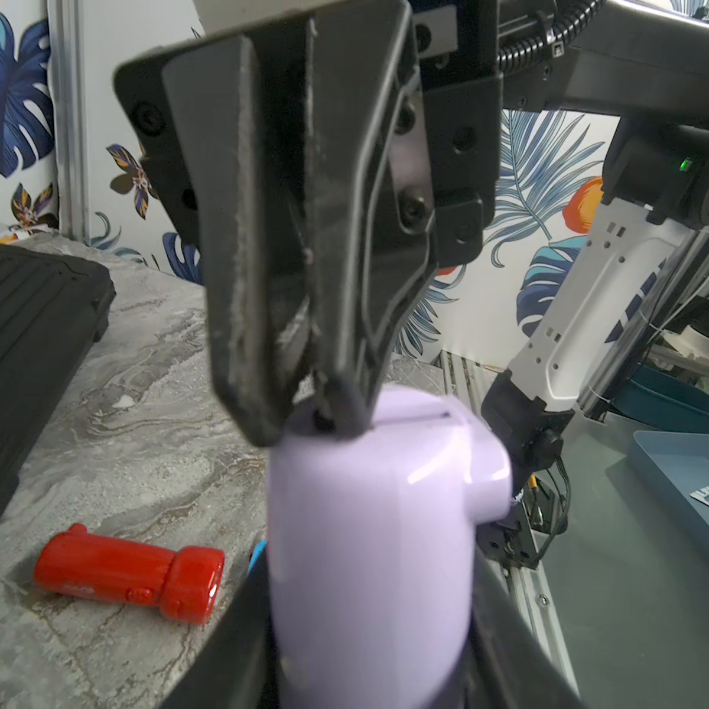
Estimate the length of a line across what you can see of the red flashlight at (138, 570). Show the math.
True size ≈ 12.3 cm
Edge pixels: (44, 549), (217, 589)
Size in pixels = sqrt((217 - 44)^2 + (589 - 549)^2) = 178 px
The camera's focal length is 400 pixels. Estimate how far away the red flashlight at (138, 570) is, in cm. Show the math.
Depth = focal length * true size / size in pixels = 400 * 12.3 / 178 = 27.6 cm
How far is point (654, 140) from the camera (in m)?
0.303
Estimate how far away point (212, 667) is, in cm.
6.3
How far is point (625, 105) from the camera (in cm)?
25.3
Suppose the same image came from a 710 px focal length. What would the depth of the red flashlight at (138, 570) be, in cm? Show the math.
Depth = focal length * true size / size in pixels = 710 * 12.3 / 178 = 49.1 cm
